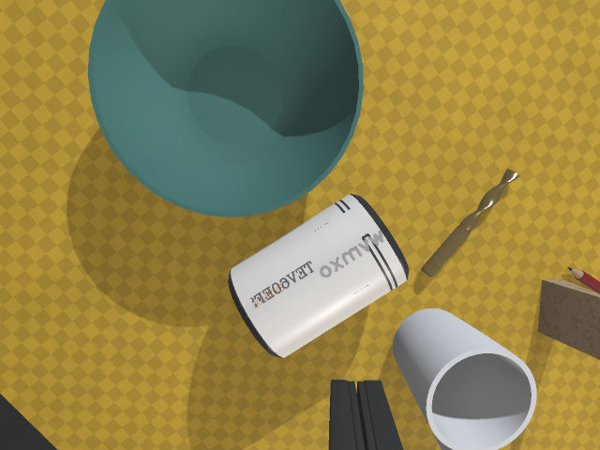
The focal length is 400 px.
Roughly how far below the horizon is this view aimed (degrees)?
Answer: 80
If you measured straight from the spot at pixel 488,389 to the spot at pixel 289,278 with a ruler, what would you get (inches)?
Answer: 7
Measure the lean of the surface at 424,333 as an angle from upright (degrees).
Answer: 4
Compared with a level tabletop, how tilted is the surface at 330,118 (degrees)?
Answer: 54
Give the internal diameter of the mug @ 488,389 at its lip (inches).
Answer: 3
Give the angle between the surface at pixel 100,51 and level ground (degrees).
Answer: 69
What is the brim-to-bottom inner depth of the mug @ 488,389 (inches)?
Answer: 3
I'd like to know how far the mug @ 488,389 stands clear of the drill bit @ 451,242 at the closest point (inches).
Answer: 1
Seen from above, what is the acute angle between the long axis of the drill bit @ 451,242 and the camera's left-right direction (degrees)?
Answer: 50
